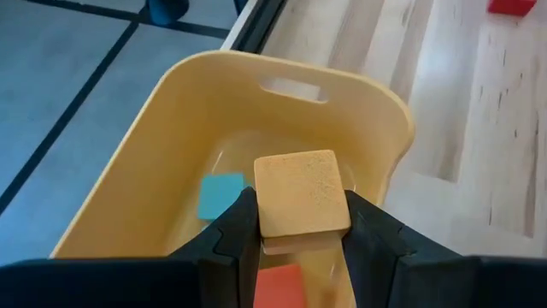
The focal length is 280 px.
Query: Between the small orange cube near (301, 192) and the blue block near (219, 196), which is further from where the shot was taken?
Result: the blue block
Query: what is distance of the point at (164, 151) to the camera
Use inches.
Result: 6.7 in
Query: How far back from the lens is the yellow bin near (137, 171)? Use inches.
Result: 6.2 in
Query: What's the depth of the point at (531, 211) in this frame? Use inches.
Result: 6.9 in
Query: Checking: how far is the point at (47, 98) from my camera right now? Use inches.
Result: 58.2 in
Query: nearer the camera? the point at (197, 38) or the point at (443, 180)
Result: the point at (443, 180)
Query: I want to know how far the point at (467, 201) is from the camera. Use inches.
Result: 7.2 in
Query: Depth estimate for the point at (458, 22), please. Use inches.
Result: 9.5 in
